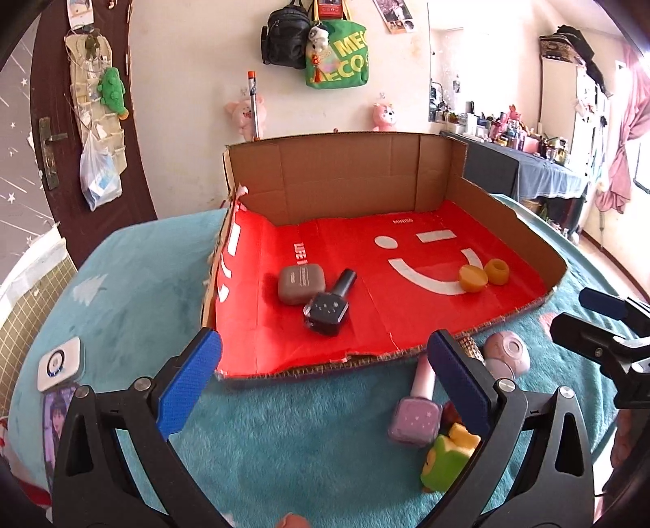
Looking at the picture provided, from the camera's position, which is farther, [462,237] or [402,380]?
[462,237]

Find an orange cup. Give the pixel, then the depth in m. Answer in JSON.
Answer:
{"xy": [496, 272], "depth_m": 0.253}

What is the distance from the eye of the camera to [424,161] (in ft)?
1.160

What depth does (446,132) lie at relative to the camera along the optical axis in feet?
4.289

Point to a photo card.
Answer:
[59,410]

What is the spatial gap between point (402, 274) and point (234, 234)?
203 mm

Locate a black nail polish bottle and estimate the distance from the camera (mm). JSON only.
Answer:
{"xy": [330, 307], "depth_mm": 220}

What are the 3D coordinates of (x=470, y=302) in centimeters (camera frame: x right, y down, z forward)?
(16.2, 4.7, 23.9)

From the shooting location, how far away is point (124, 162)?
34.65 inches

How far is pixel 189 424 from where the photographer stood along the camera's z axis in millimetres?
146

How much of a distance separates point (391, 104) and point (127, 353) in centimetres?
152.6

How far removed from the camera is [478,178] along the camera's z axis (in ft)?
3.661

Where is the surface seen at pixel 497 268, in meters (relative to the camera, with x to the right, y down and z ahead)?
(0.218, 0.011, 0.258)

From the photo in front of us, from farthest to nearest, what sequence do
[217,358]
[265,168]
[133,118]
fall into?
[133,118] > [265,168] > [217,358]

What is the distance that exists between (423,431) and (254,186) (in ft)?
1.120

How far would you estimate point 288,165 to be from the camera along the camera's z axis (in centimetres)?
32.8

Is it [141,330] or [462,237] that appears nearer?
[141,330]

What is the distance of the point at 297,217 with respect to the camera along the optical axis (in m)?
0.376

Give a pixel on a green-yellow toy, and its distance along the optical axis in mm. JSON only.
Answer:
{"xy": [448, 457], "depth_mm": 99}

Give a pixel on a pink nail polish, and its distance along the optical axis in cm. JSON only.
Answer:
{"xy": [416, 408], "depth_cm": 14.4}

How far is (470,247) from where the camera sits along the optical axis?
322 mm

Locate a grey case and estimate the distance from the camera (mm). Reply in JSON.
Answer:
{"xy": [300, 282], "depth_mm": 248}

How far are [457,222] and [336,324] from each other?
0.938ft
